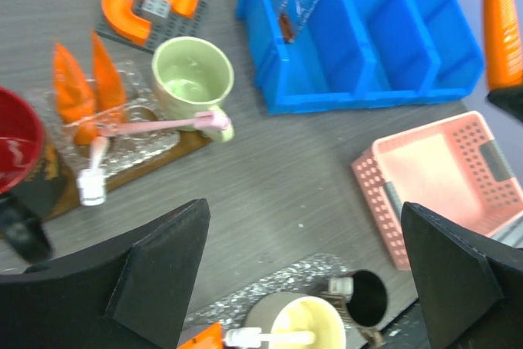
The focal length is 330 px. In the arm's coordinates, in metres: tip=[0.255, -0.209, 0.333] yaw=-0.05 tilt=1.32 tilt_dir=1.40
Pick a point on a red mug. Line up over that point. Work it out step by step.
Red mug: pixel (8, 144)
Going straight down, the gripper lands at: (196, 275)
Error right in the picture ≈ -0.209 m
Error up in the picture ≈ 0.113 m
Picture right, in the arm's axes = (cos(yaw), sin(yaw)) = (cos(-0.05), sin(-0.05)) = (0.999, -0.050)
Picture up, in the arm's axes = (-sin(yaw), cos(yaw)) = (0.050, 0.999)
Move = error right × picture right + error up × picture up = -0.209 × (0.999, -0.050) + 0.113 × (0.050, 0.999) = (-0.203, 0.123) m
Target = tip + move = (0.255, -0.209) + (-0.203, 0.123) = (0.052, -0.086) m
Distance to move = √((-0.203)² + 0.123²) = 0.237 m
Lined up already (within 0.02 m)? 0.237 ≥ 0.02, so no
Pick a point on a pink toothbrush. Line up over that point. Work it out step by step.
Pink toothbrush: pixel (160, 123)
Going straight down, the gripper lands at: (196, 275)
Error right in the picture ≈ -0.071 m
Error up in the picture ≈ 0.132 m
Picture right, in the arm's axes = (cos(yaw), sin(yaw)) = (cos(-0.05), sin(-0.05)) = (0.999, -0.050)
Picture up, in the arm's axes = (-sin(yaw), cos(yaw)) = (0.050, 0.999)
Move = error right × picture right + error up × picture up = -0.071 × (0.999, -0.050) + 0.132 × (0.050, 0.999) = (-0.064, 0.135) m
Target = tip + move = (0.255, -0.209) + (-0.064, 0.135) = (0.191, -0.074) m
Distance to move = √((-0.064)² + 0.135²) = 0.149 m
Lined up already (within 0.02 m)? 0.149 ≥ 0.02, so no
